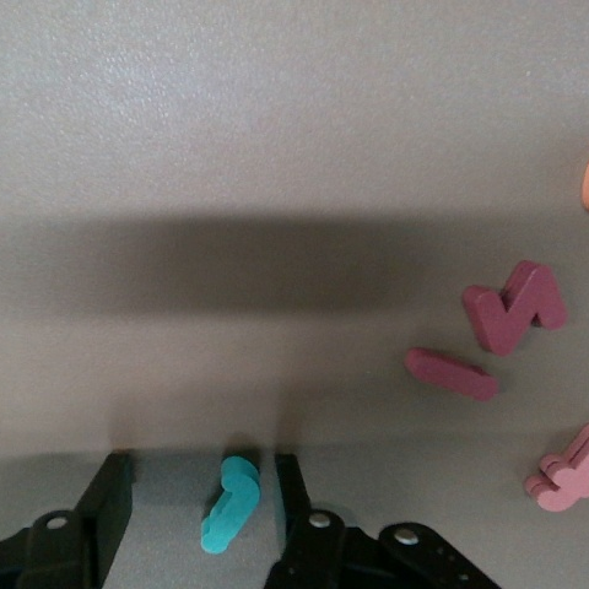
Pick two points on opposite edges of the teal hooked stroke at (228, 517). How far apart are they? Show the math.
Physical size ≈ 3.5 cm
Edge pixels: (216, 553), (248, 459)
Size in the image = √((248 − 216)² + (553 − 459)²) = 99 px
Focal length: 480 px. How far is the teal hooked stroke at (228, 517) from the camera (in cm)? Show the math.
Depth = focal length × physical size / size in the image = 480 × 3.5 / 99 = 17.0 cm
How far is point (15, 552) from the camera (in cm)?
11.0
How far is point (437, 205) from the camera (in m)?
0.140
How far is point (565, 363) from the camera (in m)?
0.156
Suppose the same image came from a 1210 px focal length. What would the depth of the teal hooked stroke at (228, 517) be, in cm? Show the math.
Depth = focal length × physical size / size in the image = 1210 × 3.5 / 99 = 42.8 cm
